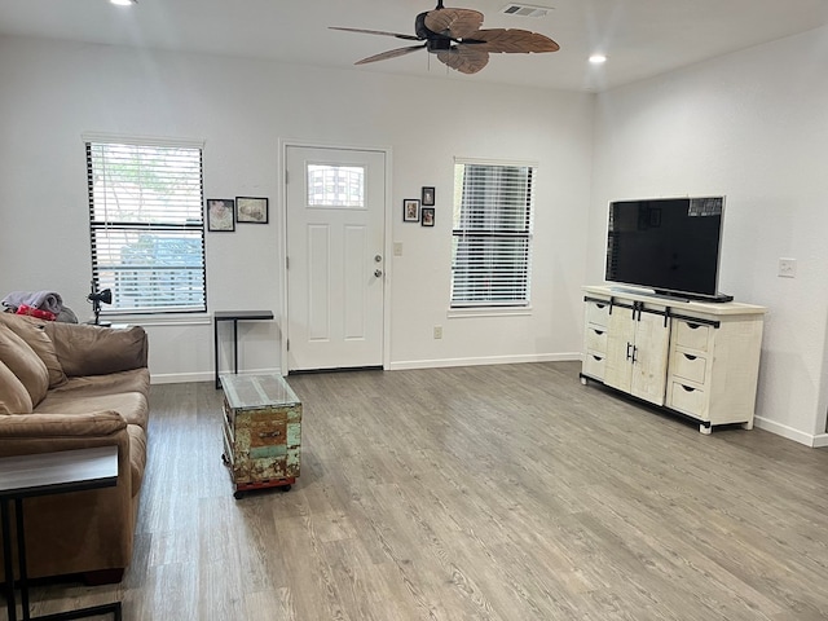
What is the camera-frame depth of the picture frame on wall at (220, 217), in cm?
520.3
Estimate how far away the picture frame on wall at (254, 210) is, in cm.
528.9
